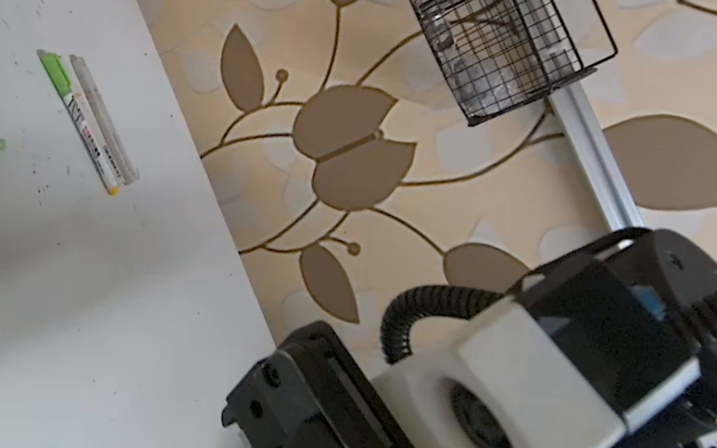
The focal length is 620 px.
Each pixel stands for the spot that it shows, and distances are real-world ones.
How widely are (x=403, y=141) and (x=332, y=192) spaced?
0.354 ft

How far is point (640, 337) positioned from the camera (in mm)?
158

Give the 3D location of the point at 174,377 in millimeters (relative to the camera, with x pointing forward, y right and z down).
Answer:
(569, -172, 135)

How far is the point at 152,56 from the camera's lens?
0.75 metres

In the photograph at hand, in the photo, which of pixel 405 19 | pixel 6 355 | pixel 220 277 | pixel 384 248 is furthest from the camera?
pixel 384 248

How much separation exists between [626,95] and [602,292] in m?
0.66

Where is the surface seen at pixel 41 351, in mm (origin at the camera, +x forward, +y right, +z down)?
(412, -225, 89)

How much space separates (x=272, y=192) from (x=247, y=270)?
0.11m

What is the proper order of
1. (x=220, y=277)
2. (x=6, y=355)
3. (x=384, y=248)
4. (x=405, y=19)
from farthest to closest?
(x=384, y=248) → (x=405, y=19) → (x=220, y=277) → (x=6, y=355)

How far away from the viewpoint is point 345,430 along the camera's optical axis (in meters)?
0.20

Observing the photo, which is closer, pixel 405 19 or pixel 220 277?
pixel 220 277

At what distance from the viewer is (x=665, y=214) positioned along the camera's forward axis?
2.579ft

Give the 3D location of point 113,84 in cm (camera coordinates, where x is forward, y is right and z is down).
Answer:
(62.9, -26.4, -14.2)

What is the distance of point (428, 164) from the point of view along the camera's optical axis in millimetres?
819

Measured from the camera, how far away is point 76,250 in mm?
483

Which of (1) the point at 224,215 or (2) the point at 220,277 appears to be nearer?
(2) the point at 220,277

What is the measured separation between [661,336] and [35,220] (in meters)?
0.42

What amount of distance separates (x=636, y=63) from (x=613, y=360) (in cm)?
67.5

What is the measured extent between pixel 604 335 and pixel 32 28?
0.54m

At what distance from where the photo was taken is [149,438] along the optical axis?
0.50 meters

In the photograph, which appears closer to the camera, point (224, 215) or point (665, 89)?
point (665, 89)

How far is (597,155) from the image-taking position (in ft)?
2.50

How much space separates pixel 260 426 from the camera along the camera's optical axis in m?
0.23
